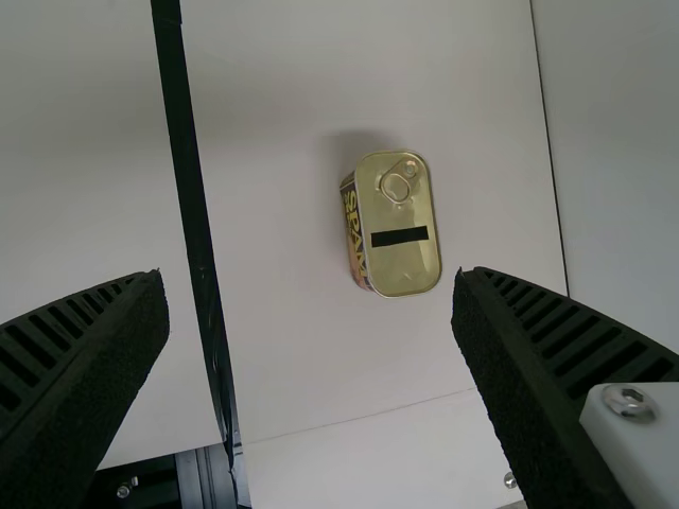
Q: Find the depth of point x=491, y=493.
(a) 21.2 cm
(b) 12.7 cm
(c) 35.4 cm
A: (c) 35.4 cm
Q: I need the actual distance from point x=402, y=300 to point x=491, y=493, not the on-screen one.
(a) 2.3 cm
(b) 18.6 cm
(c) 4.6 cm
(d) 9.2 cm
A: (b) 18.6 cm
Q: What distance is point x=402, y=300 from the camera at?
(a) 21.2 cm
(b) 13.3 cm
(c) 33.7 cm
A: (c) 33.7 cm
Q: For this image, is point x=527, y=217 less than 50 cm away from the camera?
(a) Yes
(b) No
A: (a) Yes
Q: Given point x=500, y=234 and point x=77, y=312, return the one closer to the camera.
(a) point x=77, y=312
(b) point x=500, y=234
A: (a) point x=77, y=312
